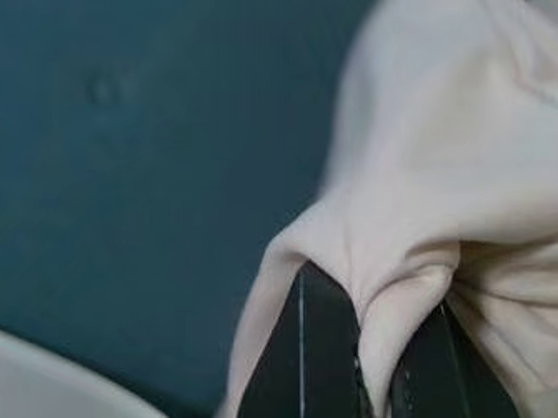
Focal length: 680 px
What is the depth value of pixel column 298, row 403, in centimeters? 7.2 cm
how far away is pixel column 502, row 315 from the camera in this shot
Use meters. 0.096 m
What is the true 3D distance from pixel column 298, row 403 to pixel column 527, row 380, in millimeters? 38 mm
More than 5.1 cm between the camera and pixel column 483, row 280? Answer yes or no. yes
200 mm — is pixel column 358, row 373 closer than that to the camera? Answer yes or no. yes
